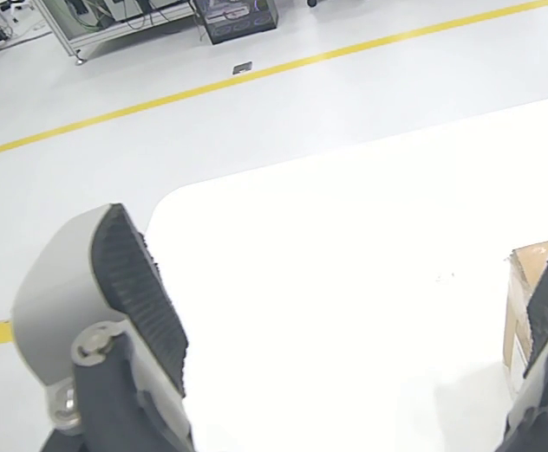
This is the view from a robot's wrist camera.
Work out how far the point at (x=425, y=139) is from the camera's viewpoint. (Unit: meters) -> It's roughly 0.600 meters from the lens.
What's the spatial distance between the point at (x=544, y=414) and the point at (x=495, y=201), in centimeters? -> Approximately 47.0 centimeters.
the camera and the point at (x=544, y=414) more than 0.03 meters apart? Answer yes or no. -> yes
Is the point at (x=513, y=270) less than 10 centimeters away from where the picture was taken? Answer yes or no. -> no
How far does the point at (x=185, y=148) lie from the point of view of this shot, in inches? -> Maybe 81.1 inches.
